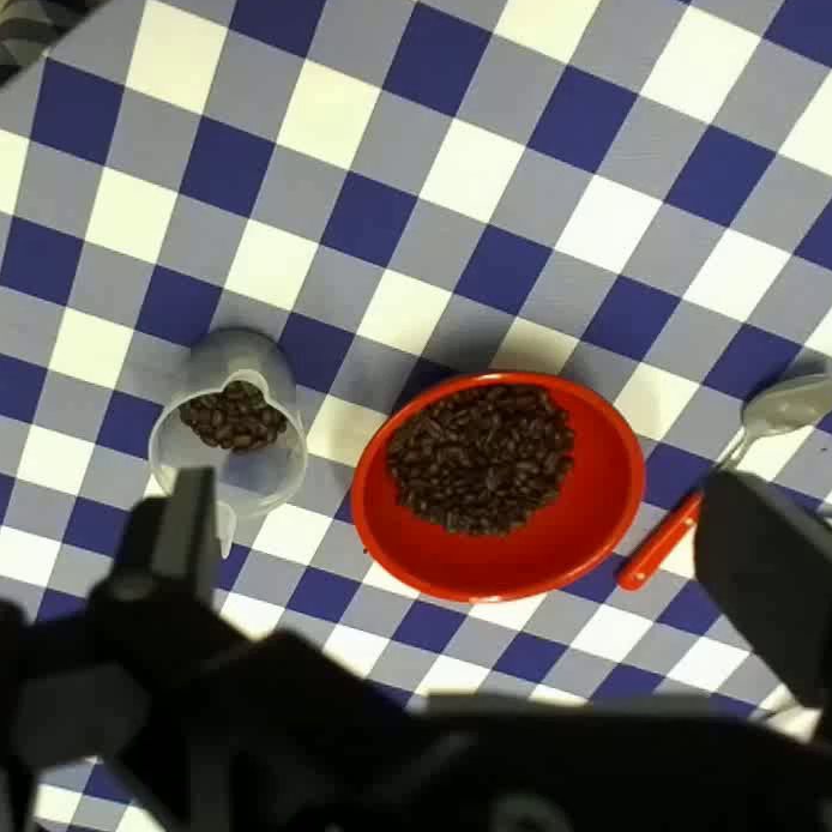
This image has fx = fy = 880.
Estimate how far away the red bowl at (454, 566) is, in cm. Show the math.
Real size ≈ 16.7 cm
Edges: (351, 486), (643, 486)
Size in the image = 643 − 351 = 292 px
Depth = focal length × real size ÷ size in the image = 880 × 16.7 ÷ 292 = 50.3 cm
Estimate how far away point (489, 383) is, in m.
0.470
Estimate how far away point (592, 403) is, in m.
0.470
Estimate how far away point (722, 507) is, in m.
0.150
